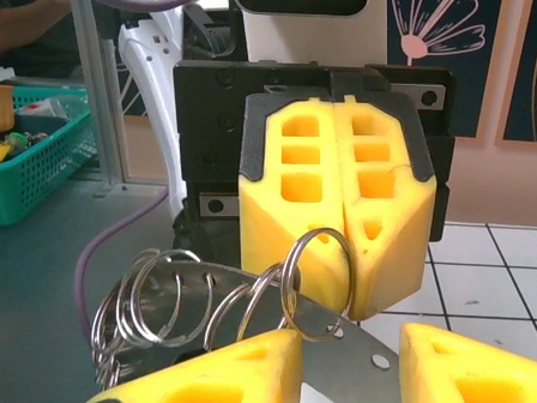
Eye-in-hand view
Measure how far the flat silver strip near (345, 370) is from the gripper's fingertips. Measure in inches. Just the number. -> 0.3
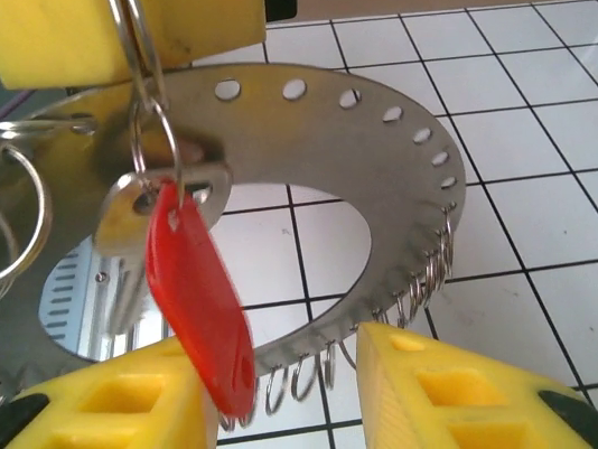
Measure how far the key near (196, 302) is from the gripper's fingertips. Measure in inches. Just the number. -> 1.3
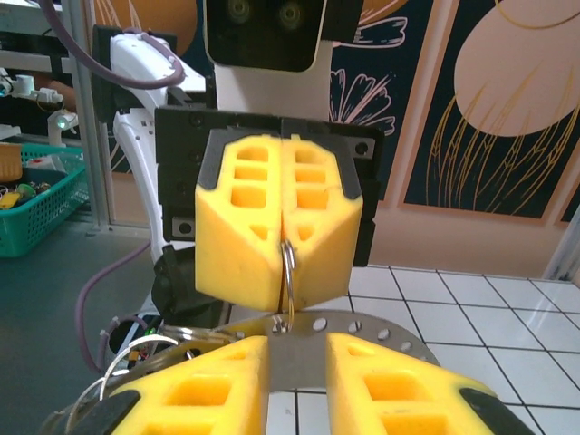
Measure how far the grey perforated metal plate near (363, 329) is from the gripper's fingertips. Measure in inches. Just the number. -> 0.9
